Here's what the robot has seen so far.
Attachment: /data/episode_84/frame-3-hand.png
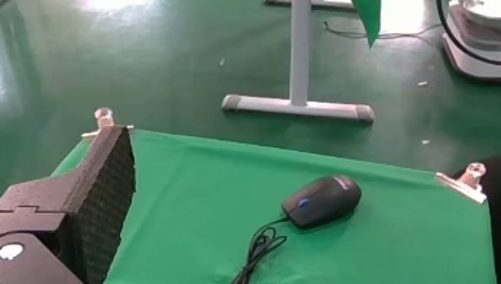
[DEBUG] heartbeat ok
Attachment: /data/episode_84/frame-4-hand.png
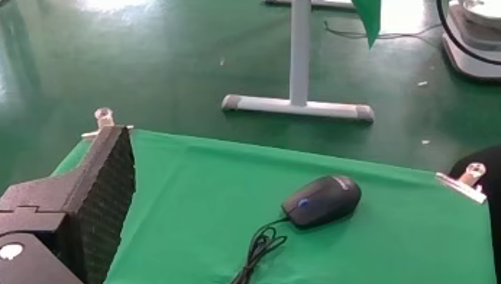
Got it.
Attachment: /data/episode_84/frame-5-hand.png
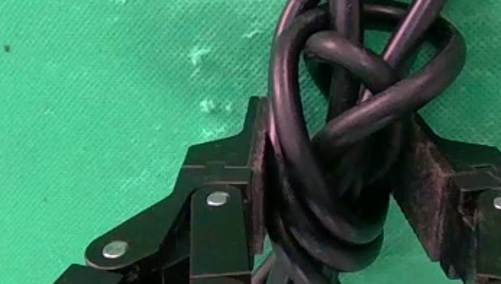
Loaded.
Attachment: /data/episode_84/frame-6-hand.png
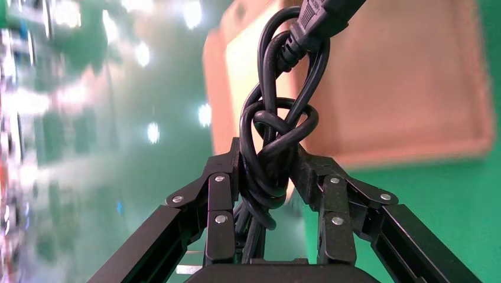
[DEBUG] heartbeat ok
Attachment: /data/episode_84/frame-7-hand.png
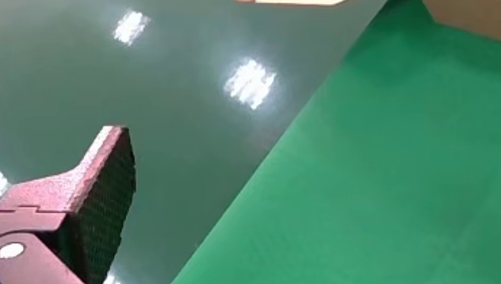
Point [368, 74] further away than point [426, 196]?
yep
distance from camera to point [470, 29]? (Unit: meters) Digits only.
0.43
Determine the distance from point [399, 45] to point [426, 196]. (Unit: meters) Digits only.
0.13
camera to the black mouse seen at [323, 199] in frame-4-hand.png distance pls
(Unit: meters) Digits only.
0.80
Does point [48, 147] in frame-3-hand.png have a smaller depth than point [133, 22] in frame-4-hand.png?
yep
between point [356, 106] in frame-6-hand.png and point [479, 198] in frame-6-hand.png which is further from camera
point [356, 106] in frame-6-hand.png
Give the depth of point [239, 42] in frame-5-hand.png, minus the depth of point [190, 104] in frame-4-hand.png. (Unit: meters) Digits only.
-2.48
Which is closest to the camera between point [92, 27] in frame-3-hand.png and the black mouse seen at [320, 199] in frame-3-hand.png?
black mouse seen at [320, 199] in frame-3-hand.png
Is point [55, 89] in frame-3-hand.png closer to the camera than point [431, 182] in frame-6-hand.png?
nope
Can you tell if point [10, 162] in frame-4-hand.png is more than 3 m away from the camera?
nope
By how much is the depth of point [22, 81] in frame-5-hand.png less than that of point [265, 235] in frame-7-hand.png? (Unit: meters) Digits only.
0.23
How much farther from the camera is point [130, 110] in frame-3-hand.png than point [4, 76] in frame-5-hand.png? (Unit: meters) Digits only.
2.42
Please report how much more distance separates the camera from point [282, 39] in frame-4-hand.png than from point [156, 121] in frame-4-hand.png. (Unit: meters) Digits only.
0.56
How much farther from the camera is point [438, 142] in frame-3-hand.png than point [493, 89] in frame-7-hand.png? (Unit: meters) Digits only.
2.01
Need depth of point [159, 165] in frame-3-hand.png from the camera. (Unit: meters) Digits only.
0.90
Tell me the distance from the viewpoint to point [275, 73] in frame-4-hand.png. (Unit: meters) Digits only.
2.87
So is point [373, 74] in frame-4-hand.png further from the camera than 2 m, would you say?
yep
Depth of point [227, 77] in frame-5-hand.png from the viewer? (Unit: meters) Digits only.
0.19
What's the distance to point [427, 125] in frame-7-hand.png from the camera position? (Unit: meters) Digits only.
0.41
